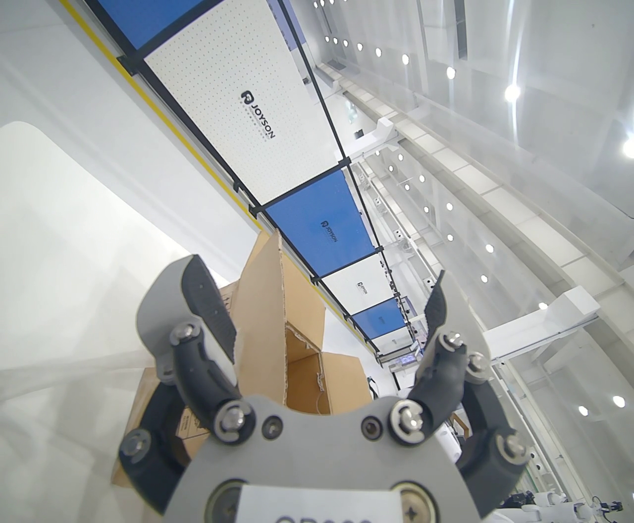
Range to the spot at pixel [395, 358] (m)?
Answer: Approximately 5.41 m.
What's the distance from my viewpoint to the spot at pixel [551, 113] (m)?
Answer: 4.06 m.
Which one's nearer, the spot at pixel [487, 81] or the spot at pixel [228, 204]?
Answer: The spot at pixel [228, 204] is closer.
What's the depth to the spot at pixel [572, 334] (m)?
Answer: 4.74 m or so.
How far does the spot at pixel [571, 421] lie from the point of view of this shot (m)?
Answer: It's about 5.06 m away.
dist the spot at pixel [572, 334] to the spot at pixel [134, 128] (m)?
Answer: Just about 7.77 m.
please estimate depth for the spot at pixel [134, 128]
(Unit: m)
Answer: It's about 1.38 m away.
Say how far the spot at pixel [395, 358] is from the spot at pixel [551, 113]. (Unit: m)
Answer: About 5.85 m, straight-line.
